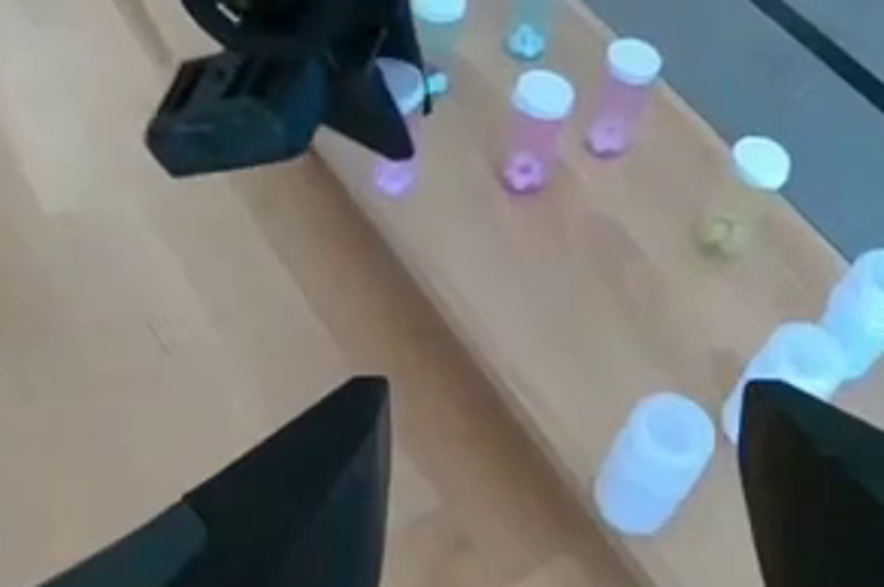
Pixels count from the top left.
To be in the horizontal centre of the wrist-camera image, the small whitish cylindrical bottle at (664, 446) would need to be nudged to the left.
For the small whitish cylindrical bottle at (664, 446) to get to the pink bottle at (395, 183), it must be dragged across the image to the left.
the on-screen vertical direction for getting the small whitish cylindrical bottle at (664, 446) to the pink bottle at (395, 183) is up
